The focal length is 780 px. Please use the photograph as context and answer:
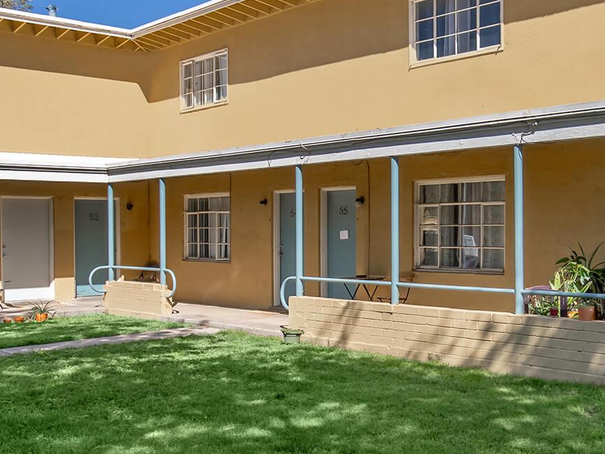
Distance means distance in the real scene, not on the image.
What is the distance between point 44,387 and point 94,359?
1635 mm

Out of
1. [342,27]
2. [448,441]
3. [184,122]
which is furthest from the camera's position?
[184,122]

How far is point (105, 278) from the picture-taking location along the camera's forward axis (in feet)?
63.1

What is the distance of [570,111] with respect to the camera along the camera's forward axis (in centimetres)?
816

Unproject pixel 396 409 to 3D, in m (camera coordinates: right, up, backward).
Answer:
(0.89, -1.65, -7.16)

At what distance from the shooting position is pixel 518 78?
10637mm

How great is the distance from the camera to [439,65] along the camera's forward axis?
39.2ft

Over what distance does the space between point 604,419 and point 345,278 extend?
684 cm

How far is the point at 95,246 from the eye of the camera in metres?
19.5

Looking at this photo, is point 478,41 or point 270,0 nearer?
point 478,41

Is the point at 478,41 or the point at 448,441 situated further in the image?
the point at 478,41

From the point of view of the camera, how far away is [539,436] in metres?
5.95

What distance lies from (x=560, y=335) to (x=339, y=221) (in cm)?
662

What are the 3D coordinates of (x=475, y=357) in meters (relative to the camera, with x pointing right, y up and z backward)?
(2.10, -1.58, -9.23)

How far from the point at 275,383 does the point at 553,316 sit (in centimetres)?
330

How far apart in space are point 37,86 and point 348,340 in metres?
10.6

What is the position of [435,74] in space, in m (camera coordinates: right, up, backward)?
(2.11, 2.40, -12.00)

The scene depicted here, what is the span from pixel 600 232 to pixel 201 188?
1035cm

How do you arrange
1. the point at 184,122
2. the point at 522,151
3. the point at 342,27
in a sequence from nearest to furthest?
the point at 522,151, the point at 342,27, the point at 184,122

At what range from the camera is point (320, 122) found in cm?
1446

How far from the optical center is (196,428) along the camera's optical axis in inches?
270

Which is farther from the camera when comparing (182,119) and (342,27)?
(182,119)

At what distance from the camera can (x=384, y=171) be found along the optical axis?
1328 cm
